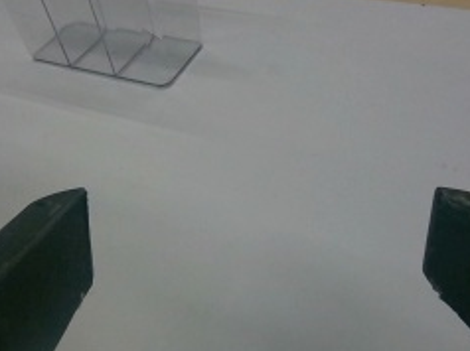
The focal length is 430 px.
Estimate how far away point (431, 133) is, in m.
0.247
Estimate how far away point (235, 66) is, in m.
0.305
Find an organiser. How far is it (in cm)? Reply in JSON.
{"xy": [117, 16], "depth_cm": 26.2}
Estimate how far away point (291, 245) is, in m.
0.208
